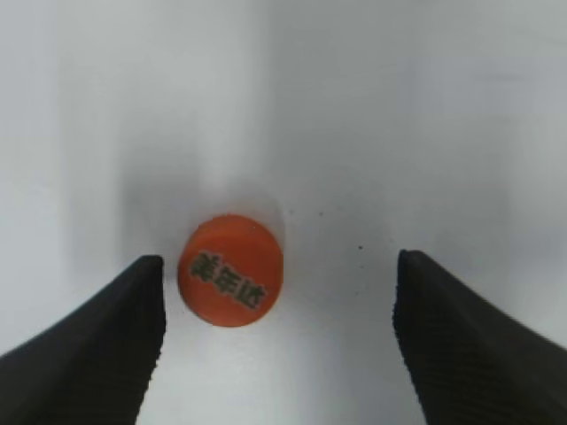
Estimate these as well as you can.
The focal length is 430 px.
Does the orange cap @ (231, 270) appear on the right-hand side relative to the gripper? no
